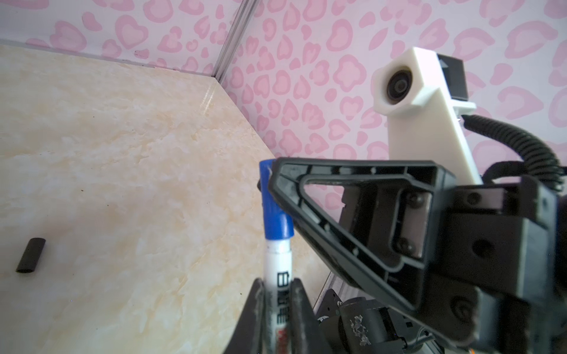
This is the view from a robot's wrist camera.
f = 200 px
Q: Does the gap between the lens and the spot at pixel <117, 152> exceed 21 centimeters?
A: yep
